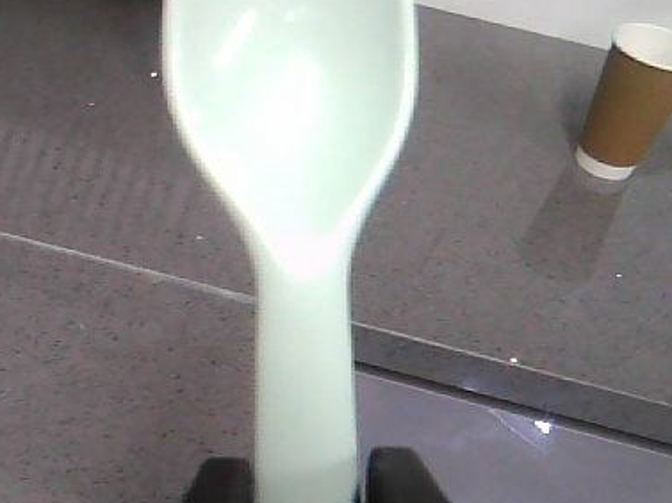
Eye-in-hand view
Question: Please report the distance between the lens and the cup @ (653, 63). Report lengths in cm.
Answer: Roughly 84.8 cm from the viewpoint.

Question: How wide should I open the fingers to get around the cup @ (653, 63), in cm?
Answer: Close to 7.0 cm.

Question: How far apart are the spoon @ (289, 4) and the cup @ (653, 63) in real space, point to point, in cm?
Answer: About 80.0 cm.

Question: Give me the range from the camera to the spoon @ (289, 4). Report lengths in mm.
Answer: Roughly 144 mm.

